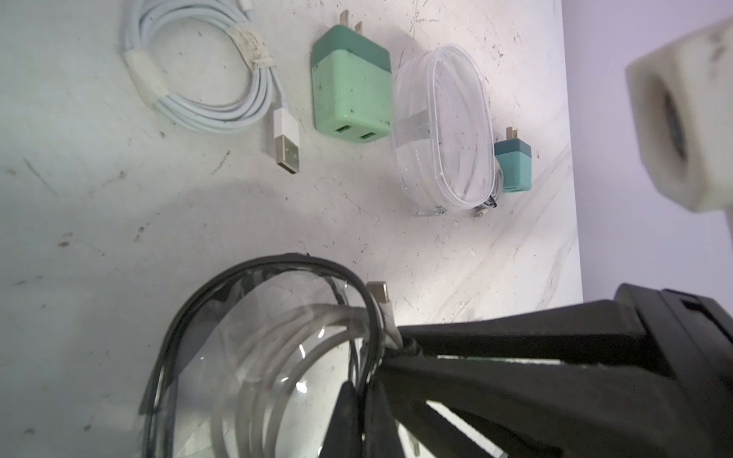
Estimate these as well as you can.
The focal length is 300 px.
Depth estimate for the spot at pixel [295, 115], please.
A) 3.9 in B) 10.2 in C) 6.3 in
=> C
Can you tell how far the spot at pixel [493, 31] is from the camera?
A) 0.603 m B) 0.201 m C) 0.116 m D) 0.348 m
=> D
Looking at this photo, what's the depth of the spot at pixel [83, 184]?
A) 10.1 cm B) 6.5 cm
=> A
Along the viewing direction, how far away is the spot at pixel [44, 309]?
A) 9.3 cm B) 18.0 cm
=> A
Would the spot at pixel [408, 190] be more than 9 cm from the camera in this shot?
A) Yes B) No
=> A
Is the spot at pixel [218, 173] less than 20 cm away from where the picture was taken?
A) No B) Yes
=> B
